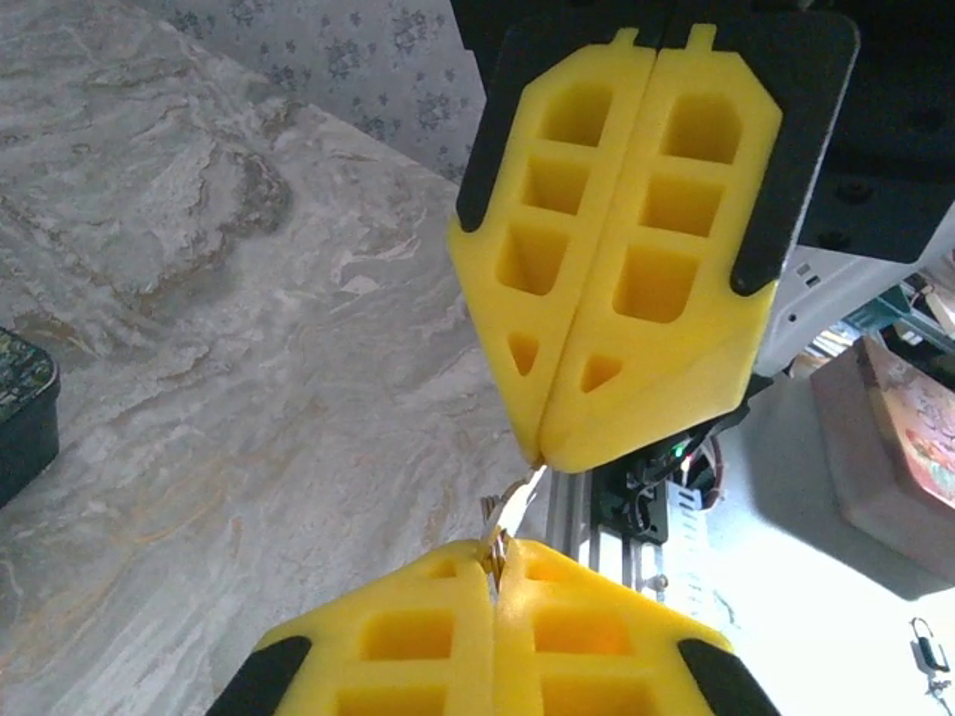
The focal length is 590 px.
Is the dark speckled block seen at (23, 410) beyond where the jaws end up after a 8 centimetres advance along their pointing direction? yes
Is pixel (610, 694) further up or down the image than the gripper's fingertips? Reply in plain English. Pixel (610, 694) is further down in the image.
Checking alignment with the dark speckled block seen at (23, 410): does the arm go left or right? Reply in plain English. To reach the dark speckled block seen at (23, 410), the hand has to go left.
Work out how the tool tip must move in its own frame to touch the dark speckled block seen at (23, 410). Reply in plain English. In the gripper's frame, the offset from the fingertips to the dark speckled block seen at (23, 410) is 20.4 centimetres to the left, 5.8 centimetres down and 14.7 centimetres forward.
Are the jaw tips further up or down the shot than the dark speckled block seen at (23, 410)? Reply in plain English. In the shot, the jaw tips appear further down.
